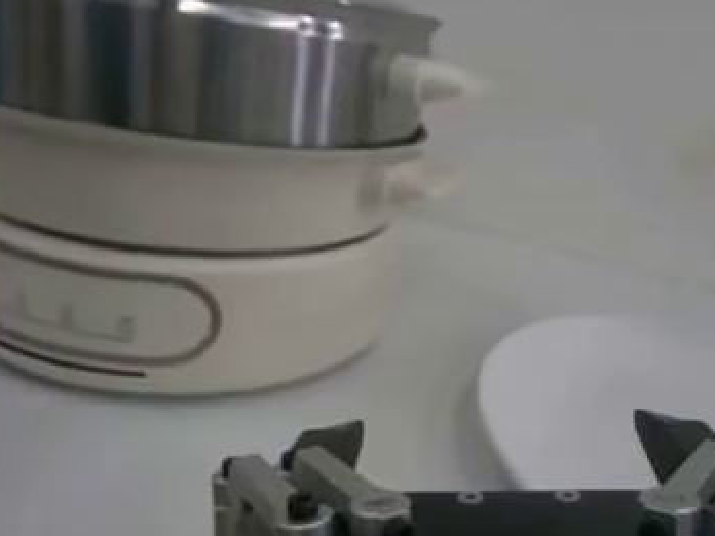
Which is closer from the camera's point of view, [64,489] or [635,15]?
[64,489]

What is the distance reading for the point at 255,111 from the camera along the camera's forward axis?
336 mm

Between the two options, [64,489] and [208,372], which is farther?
[208,372]

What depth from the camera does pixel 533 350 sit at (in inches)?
17.90

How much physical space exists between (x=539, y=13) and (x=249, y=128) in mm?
465

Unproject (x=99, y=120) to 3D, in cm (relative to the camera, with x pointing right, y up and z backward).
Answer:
(-11.2, 6.6, -32.6)

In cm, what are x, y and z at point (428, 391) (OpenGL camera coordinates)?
(4.7, -8.0, -44.0)

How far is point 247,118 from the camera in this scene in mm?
335

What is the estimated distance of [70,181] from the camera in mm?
348

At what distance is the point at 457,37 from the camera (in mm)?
726

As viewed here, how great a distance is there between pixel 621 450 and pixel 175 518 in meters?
0.243

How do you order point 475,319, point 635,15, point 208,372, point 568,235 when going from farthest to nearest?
point 568,235
point 635,15
point 475,319
point 208,372

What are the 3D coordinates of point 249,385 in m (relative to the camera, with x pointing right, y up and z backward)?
(-0.058, -0.066, -0.399)

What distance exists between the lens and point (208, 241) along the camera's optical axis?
0.363 m

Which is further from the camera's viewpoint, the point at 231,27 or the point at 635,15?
the point at 635,15

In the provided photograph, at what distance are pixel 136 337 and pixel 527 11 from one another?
0.523 meters

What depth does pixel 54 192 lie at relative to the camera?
0.353 meters

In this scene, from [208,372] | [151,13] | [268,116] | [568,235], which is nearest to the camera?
[151,13]

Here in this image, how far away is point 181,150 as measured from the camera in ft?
1.090

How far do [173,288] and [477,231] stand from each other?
0.467 metres

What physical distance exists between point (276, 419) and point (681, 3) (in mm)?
551

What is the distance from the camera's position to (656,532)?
0.141 m

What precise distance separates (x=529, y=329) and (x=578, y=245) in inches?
12.20
